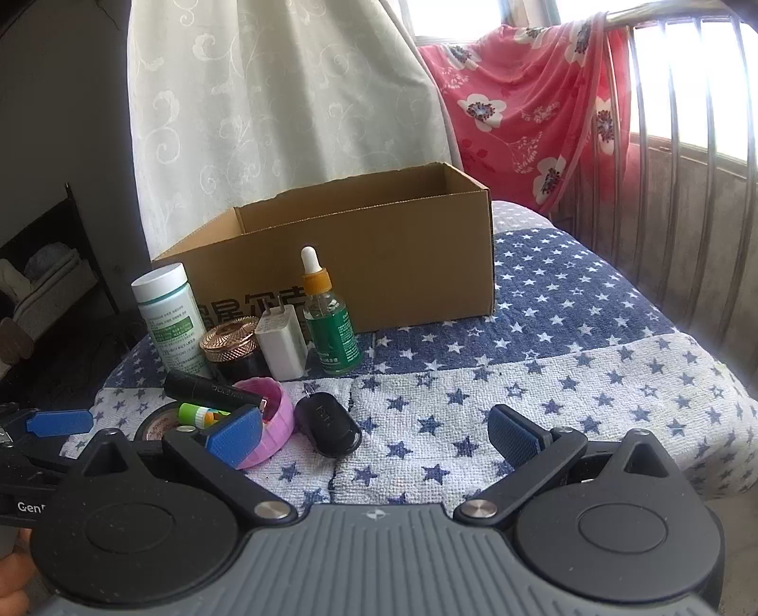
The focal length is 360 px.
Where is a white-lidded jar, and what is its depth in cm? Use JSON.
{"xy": [164, 296], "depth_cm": 24.9}
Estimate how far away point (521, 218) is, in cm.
51.4
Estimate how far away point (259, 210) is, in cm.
46.6
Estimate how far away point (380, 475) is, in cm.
18.0
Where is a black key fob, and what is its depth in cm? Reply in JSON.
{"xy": [330, 429], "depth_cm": 19.9}
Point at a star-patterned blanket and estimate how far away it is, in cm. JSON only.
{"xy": [572, 347], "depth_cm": 24.4}
